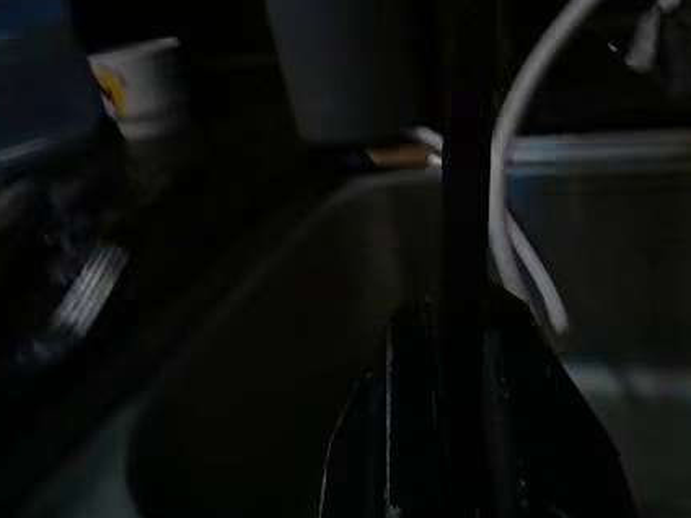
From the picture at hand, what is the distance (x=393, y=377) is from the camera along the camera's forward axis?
8.2 cm

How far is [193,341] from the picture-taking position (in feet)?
1.187

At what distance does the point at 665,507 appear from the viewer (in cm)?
43.3

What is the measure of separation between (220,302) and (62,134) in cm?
38.0

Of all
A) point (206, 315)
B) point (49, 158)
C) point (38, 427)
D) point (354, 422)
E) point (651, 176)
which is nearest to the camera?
point (354, 422)

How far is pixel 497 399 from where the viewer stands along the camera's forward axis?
0.076m

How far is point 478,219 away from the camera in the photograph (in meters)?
0.081

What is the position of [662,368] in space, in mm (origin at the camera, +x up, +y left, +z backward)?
(-86, -247, -504)

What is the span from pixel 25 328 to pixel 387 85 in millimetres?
313

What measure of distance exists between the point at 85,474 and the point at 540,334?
9.30 inches

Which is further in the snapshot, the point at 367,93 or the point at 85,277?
the point at 367,93

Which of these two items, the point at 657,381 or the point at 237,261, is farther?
the point at 657,381

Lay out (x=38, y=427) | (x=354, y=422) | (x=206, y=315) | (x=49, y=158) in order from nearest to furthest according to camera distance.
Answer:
(x=354, y=422) < (x=38, y=427) < (x=206, y=315) < (x=49, y=158)

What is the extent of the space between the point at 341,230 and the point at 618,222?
0.682 ft

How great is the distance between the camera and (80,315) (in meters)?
0.313

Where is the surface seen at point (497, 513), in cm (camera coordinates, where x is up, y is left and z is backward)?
(-2.6, -1.6, -6.8)

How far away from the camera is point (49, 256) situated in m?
0.374

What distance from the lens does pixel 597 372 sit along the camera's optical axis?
522mm

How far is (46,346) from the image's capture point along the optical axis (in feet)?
0.968

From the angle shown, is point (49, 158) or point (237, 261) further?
point (49, 158)

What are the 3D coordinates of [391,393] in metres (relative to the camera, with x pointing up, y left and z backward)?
(-0.016, -0.006, -0.079)

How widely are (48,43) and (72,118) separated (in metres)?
0.075

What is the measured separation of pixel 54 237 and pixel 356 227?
21.1cm
